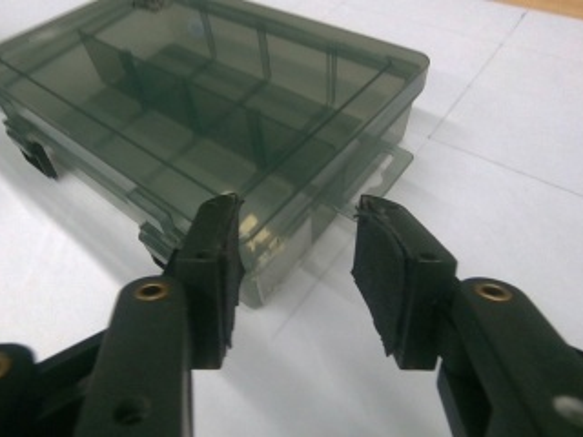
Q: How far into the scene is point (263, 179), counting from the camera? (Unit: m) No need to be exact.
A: 0.20m
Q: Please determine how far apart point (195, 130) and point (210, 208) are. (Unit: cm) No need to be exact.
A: 14cm
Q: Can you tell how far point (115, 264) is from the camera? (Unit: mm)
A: 182mm
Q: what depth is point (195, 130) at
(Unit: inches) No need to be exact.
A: 9in
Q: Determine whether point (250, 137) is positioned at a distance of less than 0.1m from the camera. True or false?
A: False
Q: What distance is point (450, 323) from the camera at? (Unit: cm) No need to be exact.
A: 7cm
